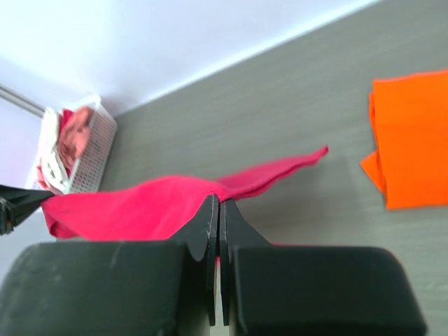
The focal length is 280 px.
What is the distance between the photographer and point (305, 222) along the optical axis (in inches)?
17.41

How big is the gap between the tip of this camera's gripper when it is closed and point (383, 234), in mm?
329

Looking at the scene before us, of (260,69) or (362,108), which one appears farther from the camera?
(260,69)

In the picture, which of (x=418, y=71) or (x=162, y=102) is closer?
(x=418, y=71)

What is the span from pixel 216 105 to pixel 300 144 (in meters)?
0.245

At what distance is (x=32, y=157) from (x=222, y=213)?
96.6 cm

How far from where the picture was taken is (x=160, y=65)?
0.715 meters

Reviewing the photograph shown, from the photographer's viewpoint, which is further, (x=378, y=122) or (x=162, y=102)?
(x=162, y=102)

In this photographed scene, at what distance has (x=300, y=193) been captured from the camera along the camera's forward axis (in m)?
0.466

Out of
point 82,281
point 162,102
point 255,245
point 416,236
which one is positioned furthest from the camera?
point 162,102

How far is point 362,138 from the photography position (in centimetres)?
44.5

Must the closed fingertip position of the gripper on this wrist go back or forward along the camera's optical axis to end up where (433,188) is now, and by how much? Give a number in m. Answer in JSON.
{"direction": "forward", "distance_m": 0.191}

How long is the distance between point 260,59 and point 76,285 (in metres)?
0.668

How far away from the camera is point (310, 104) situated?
520mm

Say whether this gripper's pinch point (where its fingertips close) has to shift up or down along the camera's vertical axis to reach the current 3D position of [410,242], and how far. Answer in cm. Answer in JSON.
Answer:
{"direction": "down", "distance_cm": 8.0}

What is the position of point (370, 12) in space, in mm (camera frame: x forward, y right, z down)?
(525, 282, -301)

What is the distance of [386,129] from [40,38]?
766mm

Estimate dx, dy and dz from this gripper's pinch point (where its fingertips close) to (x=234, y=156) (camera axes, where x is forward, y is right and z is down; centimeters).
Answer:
(42.1, 2.3, -4.1)

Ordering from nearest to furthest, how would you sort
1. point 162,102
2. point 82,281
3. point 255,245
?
1. point 82,281
2. point 255,245
3. point 162,102

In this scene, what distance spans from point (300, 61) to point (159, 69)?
371mm

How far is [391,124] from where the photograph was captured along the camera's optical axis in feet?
1.300

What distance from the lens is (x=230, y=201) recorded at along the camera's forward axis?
12.8 cm

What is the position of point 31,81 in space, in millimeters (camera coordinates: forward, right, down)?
(784, -559, -249)

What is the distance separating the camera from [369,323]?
0.095 feet

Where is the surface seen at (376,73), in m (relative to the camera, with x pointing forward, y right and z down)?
(0.472, 0.264, -0.163)

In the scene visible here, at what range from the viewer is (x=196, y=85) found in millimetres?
726

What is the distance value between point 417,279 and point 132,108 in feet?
2.665
